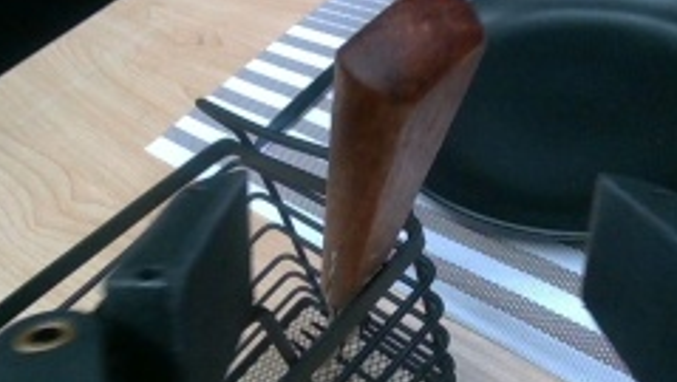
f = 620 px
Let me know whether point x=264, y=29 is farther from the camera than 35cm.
yes
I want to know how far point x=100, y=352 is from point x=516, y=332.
roughly 23cm
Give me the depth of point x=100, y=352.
roughly 6cm
